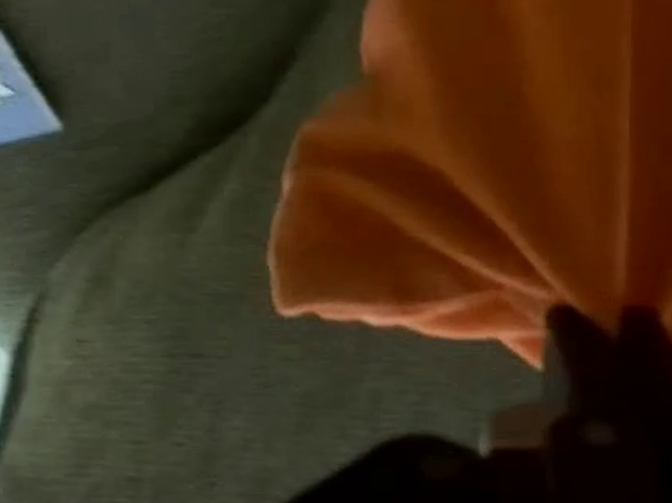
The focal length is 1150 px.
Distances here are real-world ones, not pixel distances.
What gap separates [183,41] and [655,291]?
0.373 m

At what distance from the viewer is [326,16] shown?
55.0 centimetres

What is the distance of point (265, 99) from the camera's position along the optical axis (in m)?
0.548

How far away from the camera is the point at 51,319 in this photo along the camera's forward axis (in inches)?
21.41

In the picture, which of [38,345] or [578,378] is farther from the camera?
[38,345]

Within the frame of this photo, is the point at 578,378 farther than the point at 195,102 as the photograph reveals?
No

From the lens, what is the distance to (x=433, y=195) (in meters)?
0.183

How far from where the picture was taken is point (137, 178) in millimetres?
534

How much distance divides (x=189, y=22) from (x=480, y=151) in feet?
1.140

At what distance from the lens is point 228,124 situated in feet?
1.777

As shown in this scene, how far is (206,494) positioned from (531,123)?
1.030 ft

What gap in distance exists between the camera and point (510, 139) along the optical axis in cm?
17.5

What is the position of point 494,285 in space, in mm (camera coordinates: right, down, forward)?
(25, 5, 183)

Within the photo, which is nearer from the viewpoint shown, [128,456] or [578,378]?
[578,378]

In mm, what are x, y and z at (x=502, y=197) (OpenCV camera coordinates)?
(25, -8, 174)

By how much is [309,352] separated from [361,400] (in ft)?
0.102

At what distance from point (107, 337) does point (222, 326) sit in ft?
0.202

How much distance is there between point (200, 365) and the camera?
0.479 m

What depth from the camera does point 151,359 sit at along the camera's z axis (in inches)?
19.48

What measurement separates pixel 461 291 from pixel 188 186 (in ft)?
1.189

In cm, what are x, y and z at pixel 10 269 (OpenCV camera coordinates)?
(-15.6, 0.9, 56.6)
